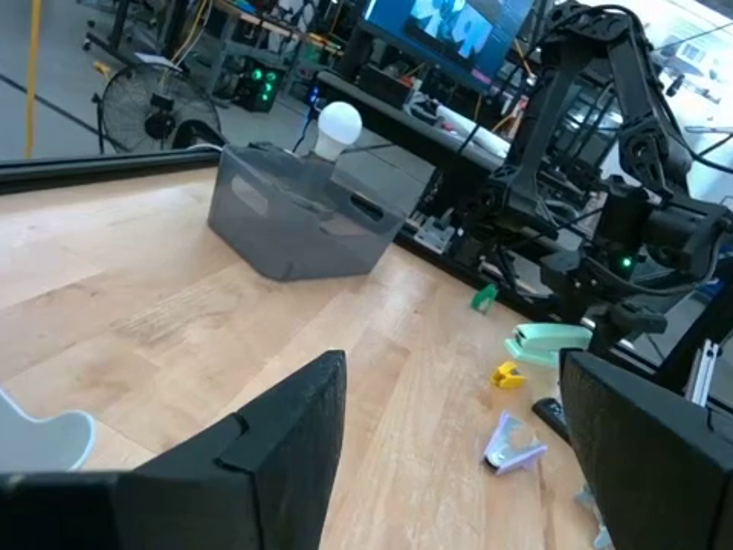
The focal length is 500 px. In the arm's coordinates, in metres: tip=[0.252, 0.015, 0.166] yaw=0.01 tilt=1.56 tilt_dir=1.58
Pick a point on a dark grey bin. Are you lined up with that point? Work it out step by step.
Dark grey bin: pixel (303, 222)
Going straight down, the gripper lands: below the picture
Offset right in the picture ≈ -0.070 m
Offset up in the picture ≈ 0.350 m
Picture right, in the arm's axes = (cos(yaw), sin(yaw)) = (cos(0.01), sin(0.01)) = (1.000, 0.010)
Picture up, in the arm's axes = (-sin(yaw), cos(yaw)) = (-0.010, 1.000)
Move = offset right · picture right + offset up · picture up = -0.070 · (1.000, 0.010) + 0.350 · (-0.010, 1.000) = (-0.074, 0.349) m
Goal = tip + move = (0.252, 0.015) + (-0.074, 0.349) = (0.178, 0.364) m
Distance to move = √((-0.074)² + 0.349²) = 0.357 m
Lined up (within 0.02 m)? 0.357 ≥ 0.02, so no
